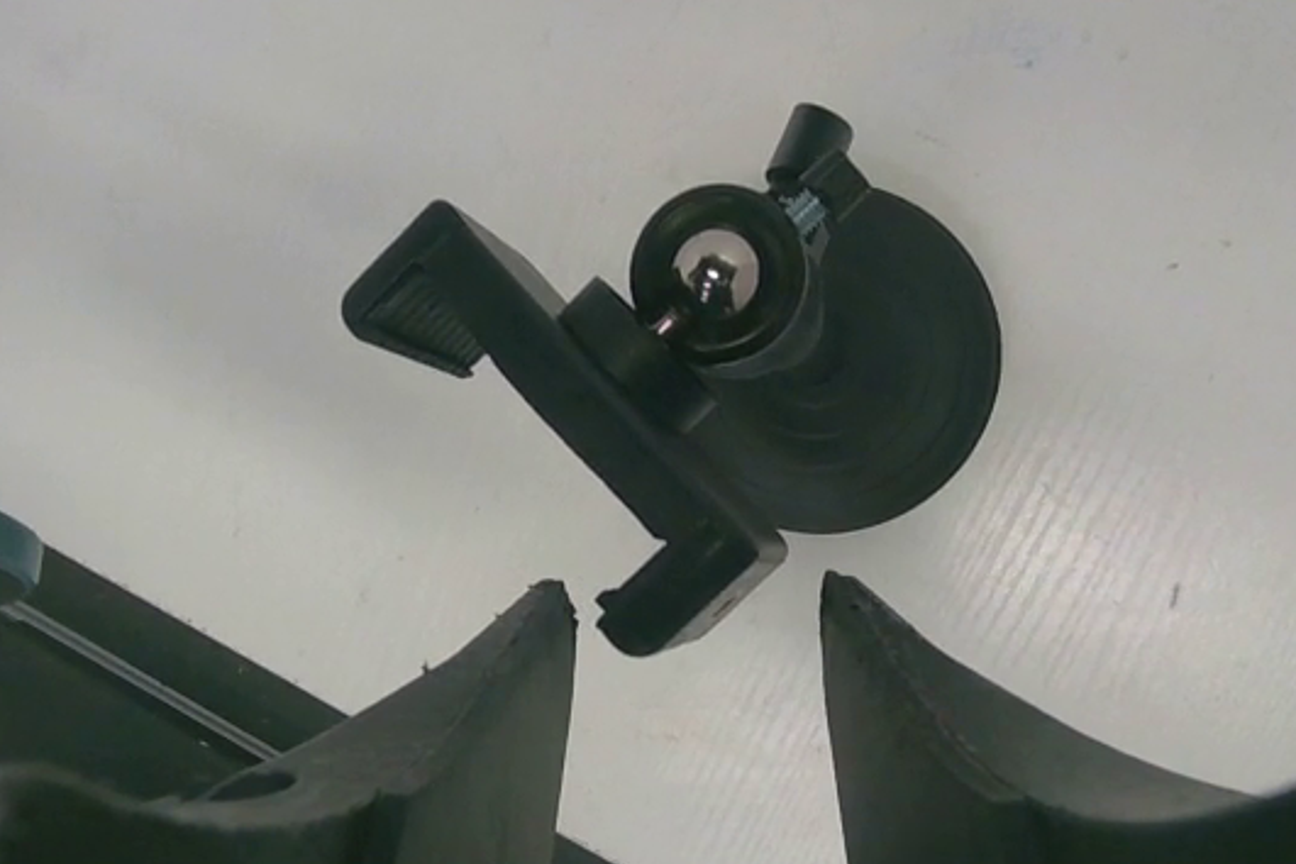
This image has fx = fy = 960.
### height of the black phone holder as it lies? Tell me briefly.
I'd say 189 mm.

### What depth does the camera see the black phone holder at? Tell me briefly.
135 mm or so.

